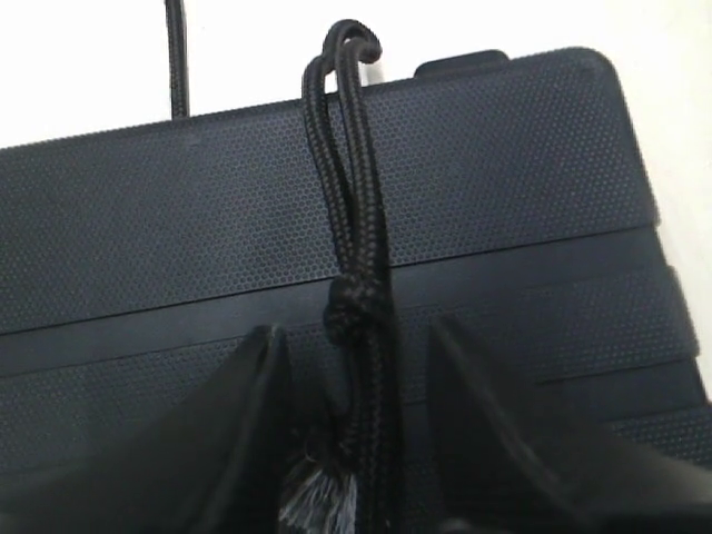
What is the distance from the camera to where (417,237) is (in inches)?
5.84

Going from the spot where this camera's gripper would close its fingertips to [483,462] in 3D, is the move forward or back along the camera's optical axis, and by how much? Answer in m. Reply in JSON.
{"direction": "back", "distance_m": 0.036}

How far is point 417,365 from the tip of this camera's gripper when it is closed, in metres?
0.026

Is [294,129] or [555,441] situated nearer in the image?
[555,441]

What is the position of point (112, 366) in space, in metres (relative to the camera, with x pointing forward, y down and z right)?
(0.148, 0.033, -0.065)

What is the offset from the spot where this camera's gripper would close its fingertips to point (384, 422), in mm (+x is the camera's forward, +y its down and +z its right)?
(13, 12, 6)

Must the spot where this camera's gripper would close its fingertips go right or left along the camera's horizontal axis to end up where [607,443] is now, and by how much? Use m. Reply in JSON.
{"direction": "right", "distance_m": 0.030}

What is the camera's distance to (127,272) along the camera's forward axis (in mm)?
153

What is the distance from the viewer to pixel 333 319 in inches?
5.44

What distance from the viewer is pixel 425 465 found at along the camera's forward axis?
0.444ft

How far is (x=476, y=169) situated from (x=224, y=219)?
0.072 metres

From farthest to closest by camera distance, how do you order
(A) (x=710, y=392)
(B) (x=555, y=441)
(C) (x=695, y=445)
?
(A) (x=710, y=392) > (C) (x=695, y=445) > (B) (x=555, y=441)

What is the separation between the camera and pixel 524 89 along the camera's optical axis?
156mm

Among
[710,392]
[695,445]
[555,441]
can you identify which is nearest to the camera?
[555,441]

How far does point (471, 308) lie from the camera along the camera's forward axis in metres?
0.143

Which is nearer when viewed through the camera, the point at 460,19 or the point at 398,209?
the point at 398,209

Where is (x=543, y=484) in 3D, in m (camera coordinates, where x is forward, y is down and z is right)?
(0.059, 0.026, 0.020)

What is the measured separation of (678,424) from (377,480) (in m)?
0.074

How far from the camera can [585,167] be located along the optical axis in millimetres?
150

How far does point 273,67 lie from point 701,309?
190 millimetres

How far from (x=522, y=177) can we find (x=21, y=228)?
142mm

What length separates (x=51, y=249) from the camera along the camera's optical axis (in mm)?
156

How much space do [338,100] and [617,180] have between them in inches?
3.14

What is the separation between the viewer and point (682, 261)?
0.202m

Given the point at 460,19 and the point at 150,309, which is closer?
the point at 150,309

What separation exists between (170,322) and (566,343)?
0.341 ft

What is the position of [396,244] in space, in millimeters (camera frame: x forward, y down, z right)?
(148, 1, 12)
